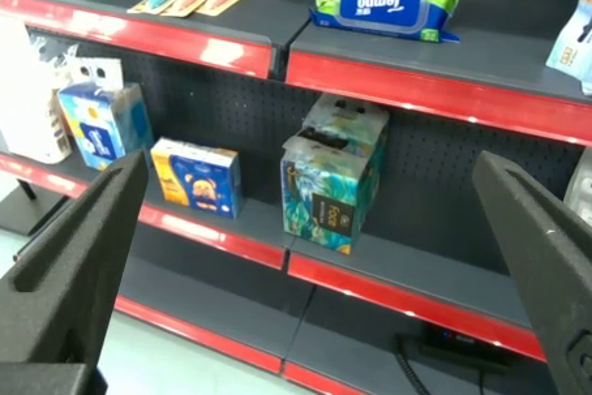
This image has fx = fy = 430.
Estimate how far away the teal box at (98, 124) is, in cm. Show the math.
Actual size ≈ 14.4 cm
Edge pixels: (70, 127), (147, 121)
Size in the image = √((147 - 70)² + (127 - 121)²) = 77 px
Distance from the camera = focal length × actual size / size in the image = 430 × 14.4 / 77 = 80.4 cm
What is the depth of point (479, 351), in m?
0.954
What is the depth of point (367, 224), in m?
0.808
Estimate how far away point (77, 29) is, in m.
0.594
